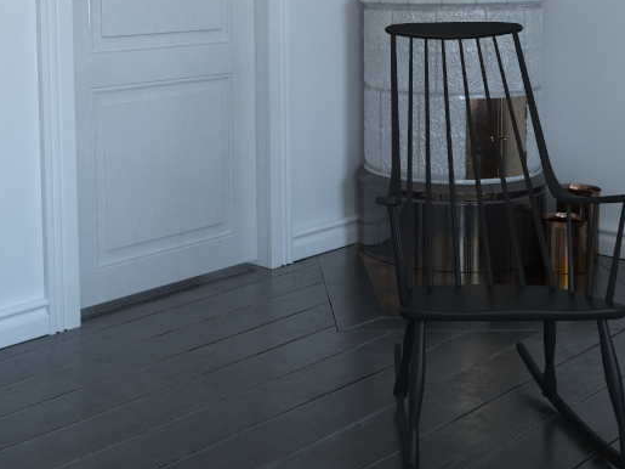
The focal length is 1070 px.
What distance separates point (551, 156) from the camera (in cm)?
456

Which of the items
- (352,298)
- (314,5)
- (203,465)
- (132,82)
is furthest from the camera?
(314,5)

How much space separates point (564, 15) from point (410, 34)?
5.08 feet

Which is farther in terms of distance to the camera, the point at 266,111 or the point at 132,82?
the point at 266,111

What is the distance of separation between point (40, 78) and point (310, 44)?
4.31 feet

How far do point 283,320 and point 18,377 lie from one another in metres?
0.92

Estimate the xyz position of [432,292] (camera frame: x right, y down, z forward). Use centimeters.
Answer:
(30, 14, 281)

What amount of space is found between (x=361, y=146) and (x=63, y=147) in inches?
62.0

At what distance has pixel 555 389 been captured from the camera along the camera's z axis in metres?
3.00

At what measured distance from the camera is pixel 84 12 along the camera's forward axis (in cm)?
345

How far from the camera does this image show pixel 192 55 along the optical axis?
385 centimetres

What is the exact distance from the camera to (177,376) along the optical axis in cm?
317

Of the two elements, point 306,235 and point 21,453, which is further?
point 306,235

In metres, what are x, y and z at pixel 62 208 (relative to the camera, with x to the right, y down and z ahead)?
(-0.81, -0.08, 3.43)

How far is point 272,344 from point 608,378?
45.9 inches

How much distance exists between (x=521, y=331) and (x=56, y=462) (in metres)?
1.62

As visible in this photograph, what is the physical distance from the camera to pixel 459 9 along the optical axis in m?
4.00

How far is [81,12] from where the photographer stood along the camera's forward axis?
3.44m

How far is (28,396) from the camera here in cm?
300

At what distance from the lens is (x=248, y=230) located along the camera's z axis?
422 cm

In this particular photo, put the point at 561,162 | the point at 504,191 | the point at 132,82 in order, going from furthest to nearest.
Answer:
the point at 561,162
the point at 132,82
the point at 504,191

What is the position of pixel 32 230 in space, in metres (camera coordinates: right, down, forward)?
(-0.89, -0.01, 3.38)
